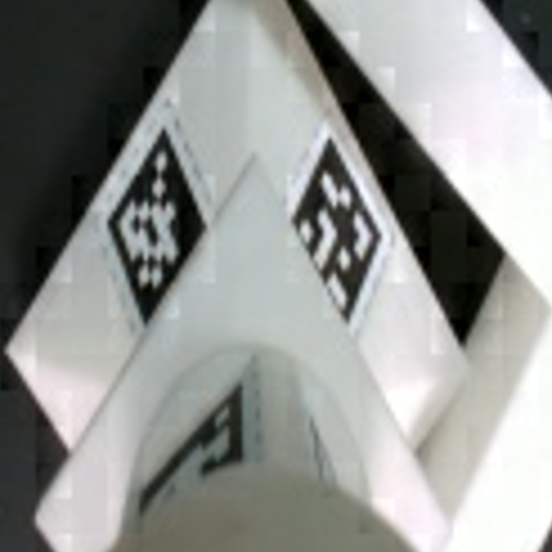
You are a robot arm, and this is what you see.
depth to point <20, 47> - 17.8 cm.
point <96, 78> depth value - 18.0 cm.
point <56, 114>/point <262, 347> closer to camera - Point <262, 347>.
estimated depth of point <6, 78> - 17.9 cm.
